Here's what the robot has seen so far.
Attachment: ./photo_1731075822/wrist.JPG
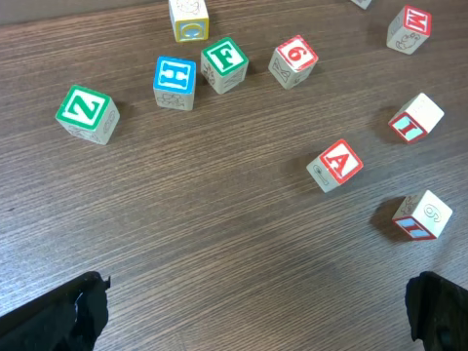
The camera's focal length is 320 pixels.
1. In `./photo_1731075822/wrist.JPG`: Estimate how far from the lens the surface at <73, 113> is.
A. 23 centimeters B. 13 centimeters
A.
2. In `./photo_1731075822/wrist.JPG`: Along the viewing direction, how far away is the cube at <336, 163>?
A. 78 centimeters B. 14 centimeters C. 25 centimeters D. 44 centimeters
C.
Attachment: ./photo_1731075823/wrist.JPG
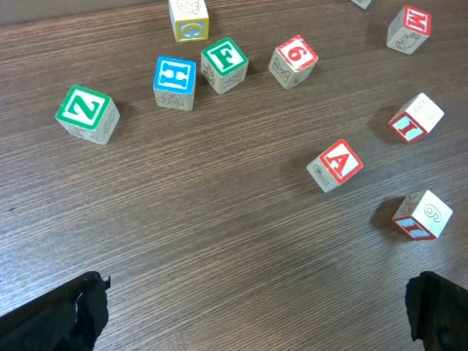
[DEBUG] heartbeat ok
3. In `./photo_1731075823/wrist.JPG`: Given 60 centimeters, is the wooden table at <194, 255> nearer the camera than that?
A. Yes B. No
A.
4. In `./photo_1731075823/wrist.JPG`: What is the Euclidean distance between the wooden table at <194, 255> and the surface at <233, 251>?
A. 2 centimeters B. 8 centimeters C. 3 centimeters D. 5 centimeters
C.
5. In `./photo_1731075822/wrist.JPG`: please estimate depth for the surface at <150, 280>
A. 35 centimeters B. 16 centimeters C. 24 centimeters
C.
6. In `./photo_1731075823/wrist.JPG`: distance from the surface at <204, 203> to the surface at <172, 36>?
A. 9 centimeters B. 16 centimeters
B.
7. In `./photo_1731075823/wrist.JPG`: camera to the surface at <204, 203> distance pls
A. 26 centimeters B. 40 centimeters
A.
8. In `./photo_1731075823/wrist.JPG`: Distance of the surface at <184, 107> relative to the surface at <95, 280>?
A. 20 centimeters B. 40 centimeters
A.
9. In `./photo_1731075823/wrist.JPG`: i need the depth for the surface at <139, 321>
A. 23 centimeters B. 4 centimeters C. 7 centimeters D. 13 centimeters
A.
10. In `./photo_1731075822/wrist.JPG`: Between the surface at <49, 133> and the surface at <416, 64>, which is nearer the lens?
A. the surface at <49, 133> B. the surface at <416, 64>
A.
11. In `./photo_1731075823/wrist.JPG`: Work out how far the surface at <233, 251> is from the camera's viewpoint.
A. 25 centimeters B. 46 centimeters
A.
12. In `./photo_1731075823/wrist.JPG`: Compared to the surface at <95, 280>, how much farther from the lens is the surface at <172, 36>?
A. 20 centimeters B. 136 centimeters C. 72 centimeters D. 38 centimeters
A.
